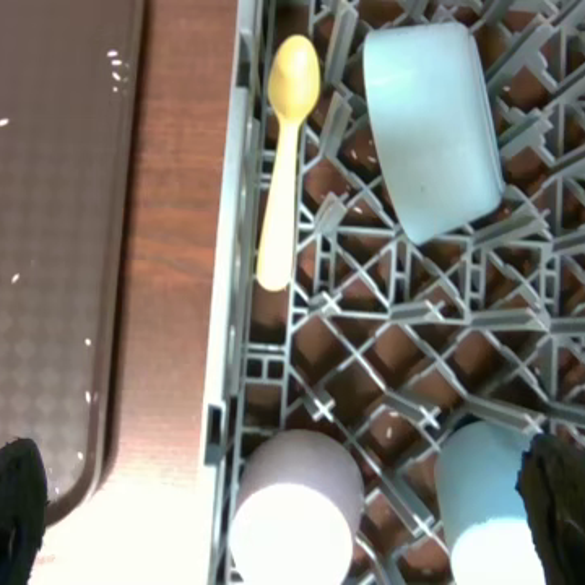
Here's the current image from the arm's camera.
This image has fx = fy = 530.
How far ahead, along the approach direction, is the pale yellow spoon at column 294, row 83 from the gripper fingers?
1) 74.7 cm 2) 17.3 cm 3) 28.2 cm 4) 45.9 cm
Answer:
3) 28.2 cm
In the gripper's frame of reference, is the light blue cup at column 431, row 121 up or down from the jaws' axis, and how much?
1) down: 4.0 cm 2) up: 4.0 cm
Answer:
2) up: 4.0 cm
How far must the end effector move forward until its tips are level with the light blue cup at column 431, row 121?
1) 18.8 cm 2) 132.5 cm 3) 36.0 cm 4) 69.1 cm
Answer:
1) 18.8 cm
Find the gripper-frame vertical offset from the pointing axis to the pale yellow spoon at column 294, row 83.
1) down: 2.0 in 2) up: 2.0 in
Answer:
2) up: 2.0 in
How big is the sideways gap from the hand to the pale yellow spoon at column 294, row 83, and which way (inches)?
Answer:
right: 0.5 in
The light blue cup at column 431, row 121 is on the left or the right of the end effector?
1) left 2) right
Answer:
2) right
